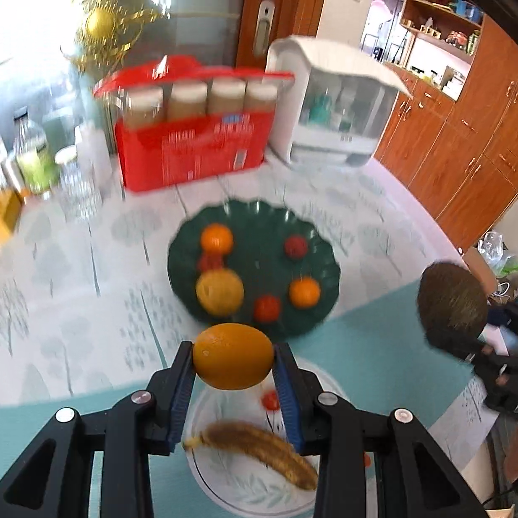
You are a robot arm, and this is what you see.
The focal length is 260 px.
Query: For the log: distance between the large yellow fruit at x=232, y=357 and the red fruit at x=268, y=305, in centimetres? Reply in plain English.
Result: Straight-line distance, the large yellow fruit at x=232, y=357 to the red fruit at x=268, y=305: 20.4 cm.
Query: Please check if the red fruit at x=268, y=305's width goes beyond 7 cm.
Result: Nope.
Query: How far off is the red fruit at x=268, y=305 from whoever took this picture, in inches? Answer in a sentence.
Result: From the viewpoint of this photo, the red fruit at x=268, y=305 is 12.0 in away.
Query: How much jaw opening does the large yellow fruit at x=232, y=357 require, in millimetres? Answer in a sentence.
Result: Side to side, the width of the large yellow fruit at x=232, y=357 is about 36 mm.
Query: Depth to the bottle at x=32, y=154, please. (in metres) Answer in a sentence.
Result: The distance between the lens and the bottle at x=32, y=154 is 0.329 m.
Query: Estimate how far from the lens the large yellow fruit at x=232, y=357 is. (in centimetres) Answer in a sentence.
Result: The depth of the large yellow fruit at x=232, y=357 is 10.6 cm.
